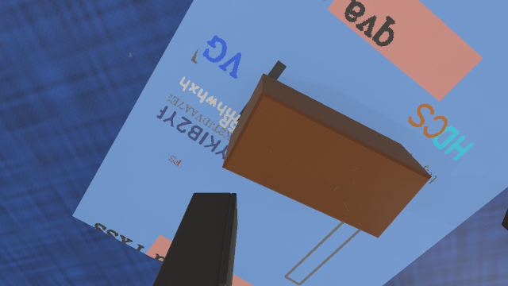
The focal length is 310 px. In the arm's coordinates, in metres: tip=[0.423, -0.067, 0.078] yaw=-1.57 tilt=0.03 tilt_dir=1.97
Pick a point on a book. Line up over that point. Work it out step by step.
Book: at (348, 67)
Where the gripper would land: (354, 175)
Gap right in the picture: about 0.001 m
Gap up in the picture: about 0.028 m
Picture right, in the arm's axes = (cos(yaw), sin(yaw)) = (cos(-1.57), sin(-1.57)) = (0.001, -1.000)
Picture up, in the arm's axes = (-sin(yaw), cos(yaw)) = (1.000, 0.001)
Move = gap right * picture right + gap up * picture up = 0.001 * (0.001, -1.000) + 0.028 * (1.000, 0.001) = (0.028, -0.001) m
Target = tip + move = (0.423, -0.067) + (0.028, -0.001) = (0.451, -0.068) m
Distance to move = sqrt(0.028^2 + (-0.001)^2) = 0.028 m
Lined up before moving (within 0.02 m)? 0.028 >= 0.02, so no
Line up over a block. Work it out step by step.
Block: at (322, 158)
Where the gripper would land: (354, 175)
Gap right in the picture: about -0.010 m
Gap up in the picture: about 0.005 m
Picture right, in the arm's axes = (cos(yaw), sin(yaw)) = (cos(-1.57), sin(-1.57)) = (0.001, -1.000)
Picture up, in the arm's axes = (-sin(yaw), cos(yaw)) = (1.000, 0.001)
Move = gap right * picture right + gap up * picture up = -0.010 * (0.001, -1.000) + 0.005 * (1.000, 0.001) = (0.005, 0.010) m
Target = tip + move = (0.423, -0.067) + (0.005, 0.010) = (0.428, -0.057) m
Distance to move = sqrt(0.005^2 + 0.010^2) = 0.011 m
Lined up before moving (within 0.02 m)? 0.011 < 0.02, so yes
